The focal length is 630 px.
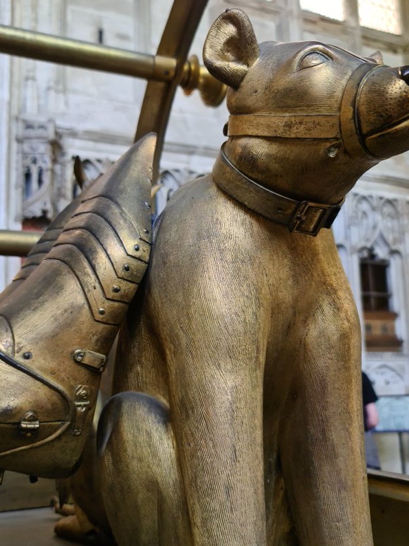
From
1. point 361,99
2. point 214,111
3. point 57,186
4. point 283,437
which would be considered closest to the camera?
point 361,99

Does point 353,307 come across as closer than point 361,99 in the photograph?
No

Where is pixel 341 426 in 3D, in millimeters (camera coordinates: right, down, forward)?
(142, 158, 649)

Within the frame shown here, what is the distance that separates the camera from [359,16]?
468cm

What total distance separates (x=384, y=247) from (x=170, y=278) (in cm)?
389

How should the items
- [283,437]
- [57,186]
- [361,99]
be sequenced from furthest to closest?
1. [57,186]
2. [283,437]
3. [361,99]

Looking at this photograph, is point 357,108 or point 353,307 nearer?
point 357,108

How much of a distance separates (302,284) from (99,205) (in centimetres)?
24

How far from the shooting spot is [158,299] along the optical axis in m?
0.63

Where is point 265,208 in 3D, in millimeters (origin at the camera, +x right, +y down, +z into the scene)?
(61, -64, 627)

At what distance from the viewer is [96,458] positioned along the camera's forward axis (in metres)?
0.72

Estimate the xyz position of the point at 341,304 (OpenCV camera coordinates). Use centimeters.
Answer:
(15, 3, 67)

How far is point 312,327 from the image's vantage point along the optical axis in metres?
0.66

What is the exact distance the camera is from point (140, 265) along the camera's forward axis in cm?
65

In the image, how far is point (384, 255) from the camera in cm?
431

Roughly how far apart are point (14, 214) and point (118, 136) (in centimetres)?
77

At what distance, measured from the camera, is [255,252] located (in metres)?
0.62

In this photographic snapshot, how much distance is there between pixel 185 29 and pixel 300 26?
3.56m

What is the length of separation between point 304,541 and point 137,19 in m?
3.64

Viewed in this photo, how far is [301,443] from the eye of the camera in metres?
0.66

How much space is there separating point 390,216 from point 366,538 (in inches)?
154

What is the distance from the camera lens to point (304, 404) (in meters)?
0.66
